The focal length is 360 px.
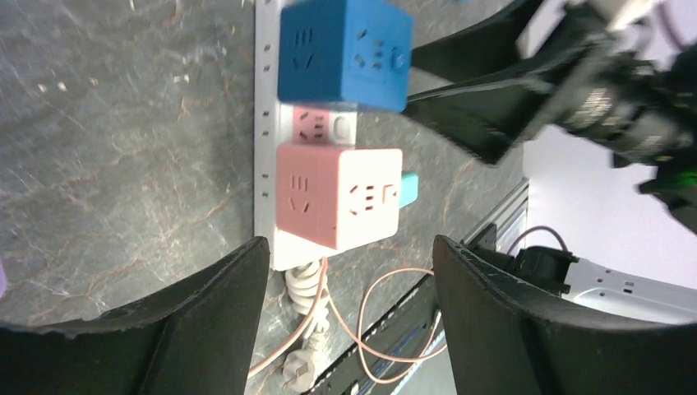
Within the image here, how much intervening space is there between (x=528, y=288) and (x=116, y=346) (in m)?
0.089

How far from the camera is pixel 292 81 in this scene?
211 millimetres

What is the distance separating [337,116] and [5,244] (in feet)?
0.653

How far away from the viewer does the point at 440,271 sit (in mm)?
131

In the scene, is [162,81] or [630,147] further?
[630,147]

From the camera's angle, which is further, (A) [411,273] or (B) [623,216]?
(B) [623,216]

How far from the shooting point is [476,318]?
0.311 feet

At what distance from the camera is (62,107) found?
170mm

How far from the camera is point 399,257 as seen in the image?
16.75 inches

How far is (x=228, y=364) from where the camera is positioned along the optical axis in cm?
9.9

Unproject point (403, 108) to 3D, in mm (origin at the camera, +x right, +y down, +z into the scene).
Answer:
(32, -57, 226)

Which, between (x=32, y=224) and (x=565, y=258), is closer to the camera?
(x=32, y=224)

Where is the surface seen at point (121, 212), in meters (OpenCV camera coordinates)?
(-0.130, 0.008, 0.197)

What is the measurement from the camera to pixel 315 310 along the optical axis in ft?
0.978

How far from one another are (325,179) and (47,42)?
146 millimetres

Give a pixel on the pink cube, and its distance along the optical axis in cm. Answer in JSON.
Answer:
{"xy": [338, 197], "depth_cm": 20.2}

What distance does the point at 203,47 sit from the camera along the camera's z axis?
0.706ft

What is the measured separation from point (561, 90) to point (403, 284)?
0.299 meters
